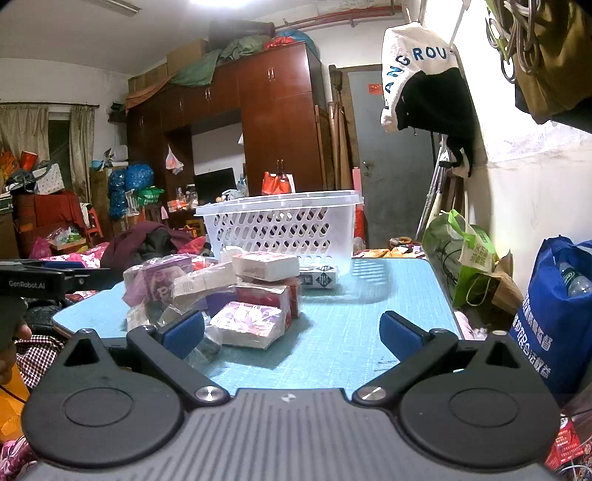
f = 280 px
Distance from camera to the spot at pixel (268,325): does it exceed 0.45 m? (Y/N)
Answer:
N.
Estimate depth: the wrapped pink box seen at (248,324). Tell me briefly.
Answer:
The wrapped pink box seen at (248,324) sits about 0.253 m away.
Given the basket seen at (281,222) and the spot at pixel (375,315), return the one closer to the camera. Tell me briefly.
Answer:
The spot at pixel (375,315) is the nearer one.
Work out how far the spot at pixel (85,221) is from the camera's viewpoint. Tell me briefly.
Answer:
Maybe 2.813 m.
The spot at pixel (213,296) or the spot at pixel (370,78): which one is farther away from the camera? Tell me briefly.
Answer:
The spot at pixel (370,78) is the farther one.
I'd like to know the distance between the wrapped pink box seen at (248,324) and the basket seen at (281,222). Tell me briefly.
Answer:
It's about 0.196 m.
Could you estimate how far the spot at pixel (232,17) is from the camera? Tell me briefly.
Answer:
Maybe 2.423 m.
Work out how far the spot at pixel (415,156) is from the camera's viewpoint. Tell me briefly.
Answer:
About 2.428 m.
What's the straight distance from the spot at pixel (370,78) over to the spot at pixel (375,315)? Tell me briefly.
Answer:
roughly 2.775 m
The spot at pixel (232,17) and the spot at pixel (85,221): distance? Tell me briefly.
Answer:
Estimated: 3.164 m.
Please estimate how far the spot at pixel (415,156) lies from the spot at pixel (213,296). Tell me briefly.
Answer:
Somewhere around 2.667 m.
